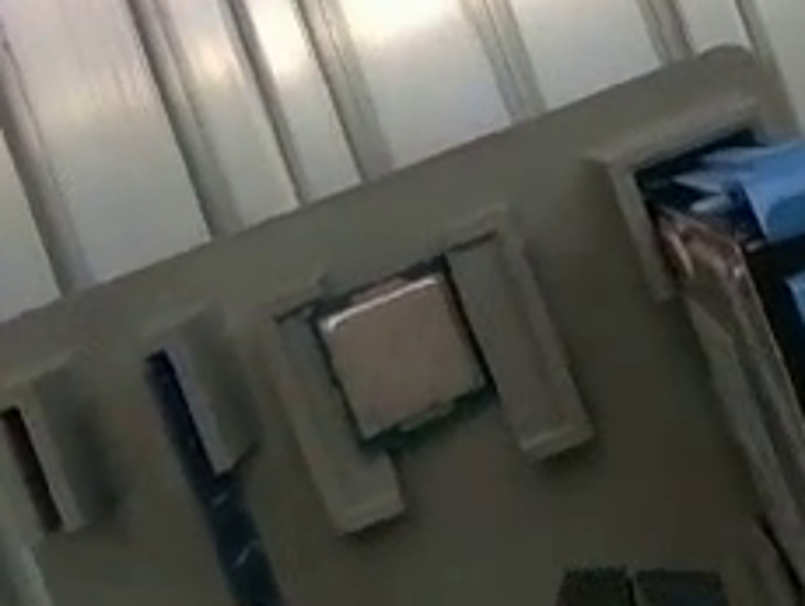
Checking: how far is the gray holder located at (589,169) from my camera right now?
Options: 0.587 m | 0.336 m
0.336 m
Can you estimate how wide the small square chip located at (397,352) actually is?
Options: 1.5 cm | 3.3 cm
3.3 cm
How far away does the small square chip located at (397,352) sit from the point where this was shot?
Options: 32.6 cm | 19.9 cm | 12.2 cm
32.6 cm
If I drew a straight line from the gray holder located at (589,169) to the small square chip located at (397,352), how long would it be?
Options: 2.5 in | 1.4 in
2.5 in
